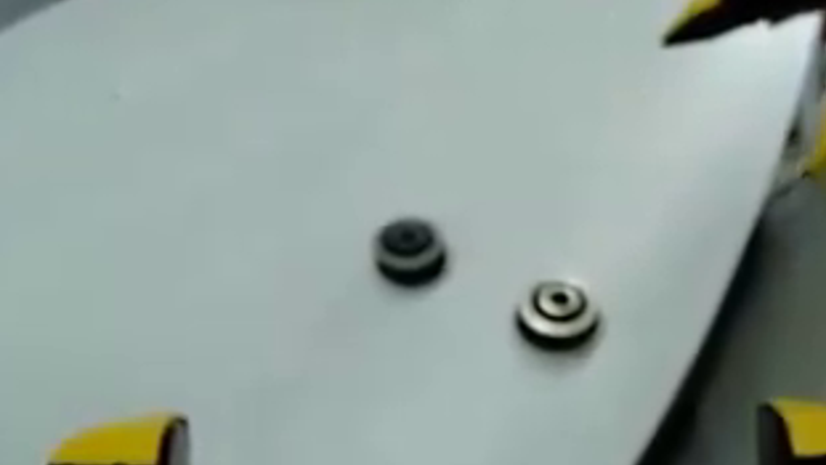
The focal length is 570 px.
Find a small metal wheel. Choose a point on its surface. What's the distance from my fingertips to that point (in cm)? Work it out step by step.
Where the fingertips would meet: at (477, 420), depth ≈ 11.6 cm
Small metal wheel: at (559, 320), depth ≈ 27.8 cm
Ahead = object depth − fingertip depth = 27.8 − 11.6 = 16.2 cm
Right of the fingertips ≈ 4.6 cm
Down from the fingertips ≈ 2.5 cm
Total distance = √(ahead² + right² + down²) = √(16.2² + 4.6² + 2.5²) = 17.0 cm
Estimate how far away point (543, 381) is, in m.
0.267
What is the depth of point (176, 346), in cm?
28.2
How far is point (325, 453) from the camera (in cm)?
23.5
